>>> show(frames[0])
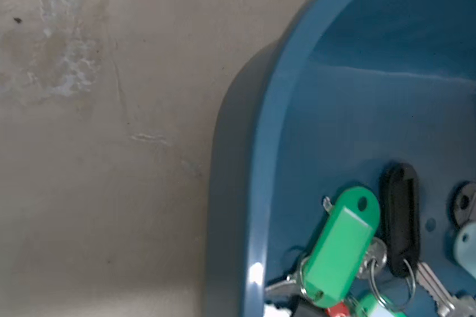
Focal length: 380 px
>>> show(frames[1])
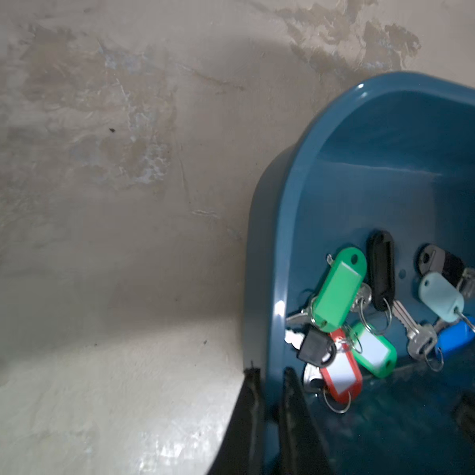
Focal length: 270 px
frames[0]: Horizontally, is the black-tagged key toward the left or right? right
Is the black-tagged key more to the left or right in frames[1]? right
